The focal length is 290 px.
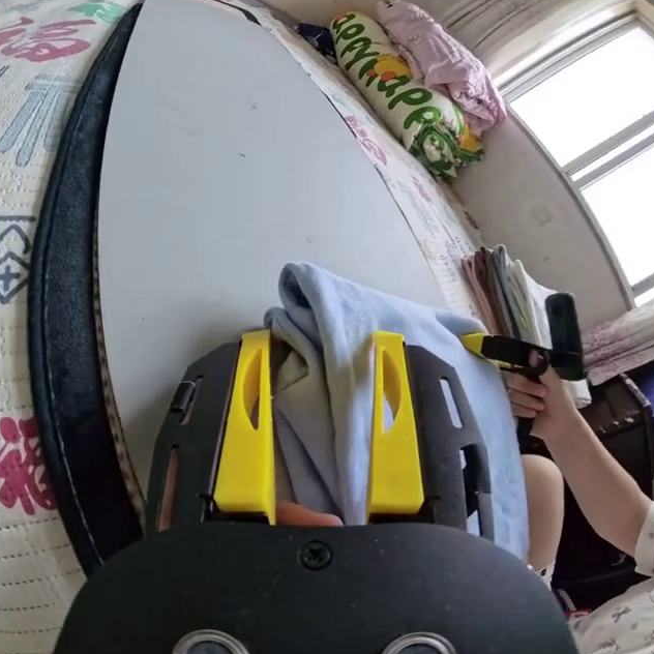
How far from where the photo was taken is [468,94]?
1.130m

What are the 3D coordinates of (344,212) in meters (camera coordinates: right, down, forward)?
(0.026, -0.174, 0.423)

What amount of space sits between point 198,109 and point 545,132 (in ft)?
7.863

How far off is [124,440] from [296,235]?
26.5 centimetres

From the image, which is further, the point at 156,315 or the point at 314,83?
the point at 314,83

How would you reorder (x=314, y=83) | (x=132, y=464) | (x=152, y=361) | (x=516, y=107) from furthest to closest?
(x=516, y=107)
(x=314, y=83)
(x=152, y=361)
(x=132, y=464)

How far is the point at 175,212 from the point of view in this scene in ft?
0.736

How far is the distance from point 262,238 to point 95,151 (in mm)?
192

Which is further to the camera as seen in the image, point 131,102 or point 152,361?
point 131,102

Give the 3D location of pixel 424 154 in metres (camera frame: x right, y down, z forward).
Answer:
(0.546, -0.955, 1.398)

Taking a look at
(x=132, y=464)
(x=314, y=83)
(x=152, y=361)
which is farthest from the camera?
(x=314, y=83)

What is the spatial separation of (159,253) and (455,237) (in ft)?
3.766

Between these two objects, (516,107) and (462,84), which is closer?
(462,84)

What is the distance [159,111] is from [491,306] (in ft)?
3.048

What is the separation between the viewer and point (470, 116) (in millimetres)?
1306

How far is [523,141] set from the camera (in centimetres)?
136.2

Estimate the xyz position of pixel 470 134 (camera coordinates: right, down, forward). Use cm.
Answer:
(86.6, -115.8, 139.7)

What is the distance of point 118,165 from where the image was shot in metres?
0.198

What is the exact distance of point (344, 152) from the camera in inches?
21.57

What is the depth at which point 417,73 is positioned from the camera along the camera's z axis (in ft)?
3.692

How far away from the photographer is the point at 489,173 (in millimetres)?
1566

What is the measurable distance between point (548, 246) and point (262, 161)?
1795 millimetres

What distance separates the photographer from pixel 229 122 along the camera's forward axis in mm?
335
